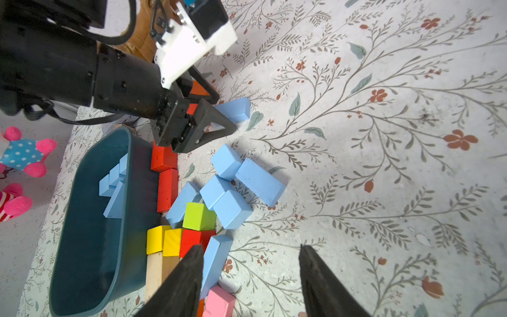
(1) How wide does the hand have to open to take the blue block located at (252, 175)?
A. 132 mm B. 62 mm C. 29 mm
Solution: C
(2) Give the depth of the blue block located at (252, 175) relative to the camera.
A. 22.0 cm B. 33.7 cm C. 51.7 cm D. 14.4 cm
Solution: A
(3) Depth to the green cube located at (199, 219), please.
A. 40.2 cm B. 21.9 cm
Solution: B
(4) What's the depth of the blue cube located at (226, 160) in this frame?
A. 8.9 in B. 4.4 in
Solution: A
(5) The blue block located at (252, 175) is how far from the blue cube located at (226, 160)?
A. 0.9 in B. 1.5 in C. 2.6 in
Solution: B
